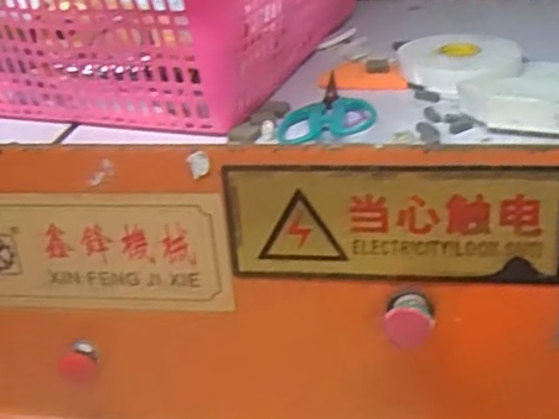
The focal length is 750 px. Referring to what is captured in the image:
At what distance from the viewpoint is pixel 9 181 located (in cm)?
67.1

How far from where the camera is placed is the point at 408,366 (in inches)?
27.32

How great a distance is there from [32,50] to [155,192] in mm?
176

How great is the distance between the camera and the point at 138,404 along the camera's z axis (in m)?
0.772

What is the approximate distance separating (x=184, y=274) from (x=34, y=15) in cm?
26.6

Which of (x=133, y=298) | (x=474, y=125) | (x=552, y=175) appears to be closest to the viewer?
(x=552, y=175)

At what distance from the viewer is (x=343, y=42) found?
2.896 ft

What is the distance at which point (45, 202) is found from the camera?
2.209 feet

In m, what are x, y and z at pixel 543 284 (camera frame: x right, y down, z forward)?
(0.222, 0.063, 0.630)

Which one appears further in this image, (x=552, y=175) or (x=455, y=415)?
(x=455, y=415)

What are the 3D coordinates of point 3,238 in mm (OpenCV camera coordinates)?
(-254, 26, 699)

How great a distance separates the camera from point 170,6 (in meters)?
0.611

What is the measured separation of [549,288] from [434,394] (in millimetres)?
150

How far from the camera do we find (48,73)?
2.244 feet

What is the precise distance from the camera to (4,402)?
0.787 metres

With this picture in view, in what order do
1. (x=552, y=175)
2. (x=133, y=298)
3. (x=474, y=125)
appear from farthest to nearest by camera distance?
1. (x=133, y=298)
2. (x=474, y=125)
3. (x=552, y=175)

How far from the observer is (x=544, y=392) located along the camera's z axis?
2.220 ft

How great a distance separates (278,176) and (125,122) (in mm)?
167

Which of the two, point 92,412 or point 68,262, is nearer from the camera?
point 68,262

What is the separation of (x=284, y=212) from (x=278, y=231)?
19 mm

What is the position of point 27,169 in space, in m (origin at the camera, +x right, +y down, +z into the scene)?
(-0.220, -0.036, 0.660)

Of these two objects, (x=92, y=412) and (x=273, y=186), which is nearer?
(x=273, y=186)

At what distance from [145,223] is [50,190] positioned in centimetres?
8.9
